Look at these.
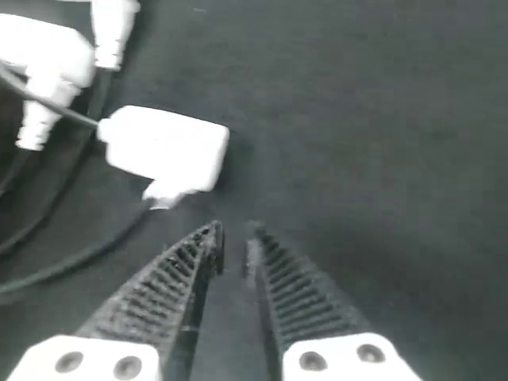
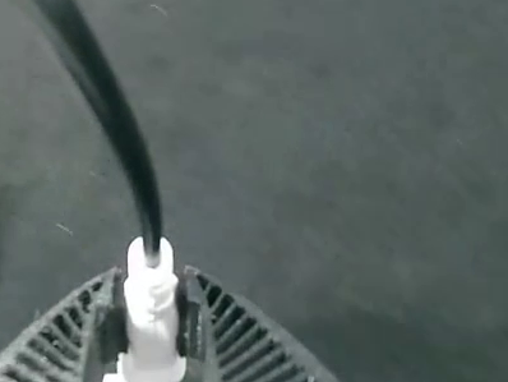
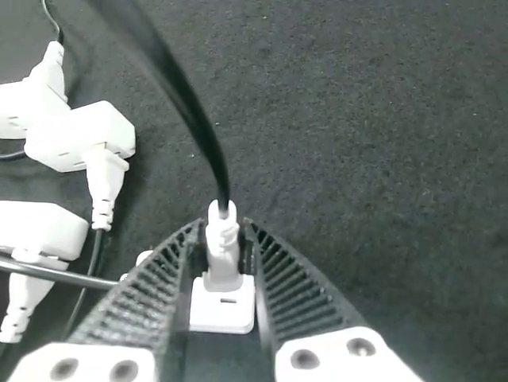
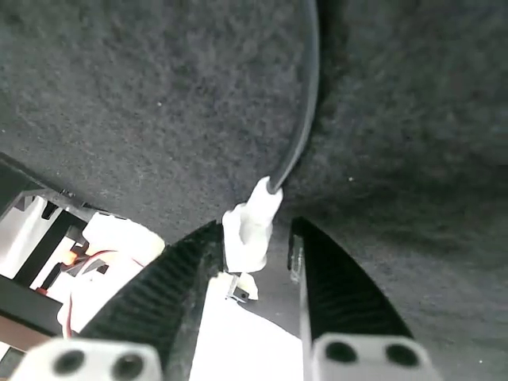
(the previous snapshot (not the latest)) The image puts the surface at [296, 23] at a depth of 22.6 cm.
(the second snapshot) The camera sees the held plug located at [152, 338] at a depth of 12.2 cm.
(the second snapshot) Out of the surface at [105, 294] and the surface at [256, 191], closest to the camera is the surface at [105, 294].
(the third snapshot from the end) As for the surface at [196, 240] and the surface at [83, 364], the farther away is the surface at [196, 240].
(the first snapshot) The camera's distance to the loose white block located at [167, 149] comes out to 15.7 cm.
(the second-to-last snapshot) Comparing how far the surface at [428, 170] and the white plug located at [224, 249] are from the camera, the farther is the surface at [428, 170].
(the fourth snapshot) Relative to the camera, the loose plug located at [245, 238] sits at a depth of 12.2 cm.
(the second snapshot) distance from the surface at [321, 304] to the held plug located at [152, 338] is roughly 7.5 cm
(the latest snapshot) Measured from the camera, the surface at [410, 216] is 10.2 cm away.
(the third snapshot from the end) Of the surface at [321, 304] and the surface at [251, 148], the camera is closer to the surface at [321, 304].
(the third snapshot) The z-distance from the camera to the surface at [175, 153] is 19.8 cm.
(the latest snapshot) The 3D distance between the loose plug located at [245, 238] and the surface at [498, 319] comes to 10.0 cm.
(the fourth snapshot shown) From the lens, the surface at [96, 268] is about 24.3 cm away.
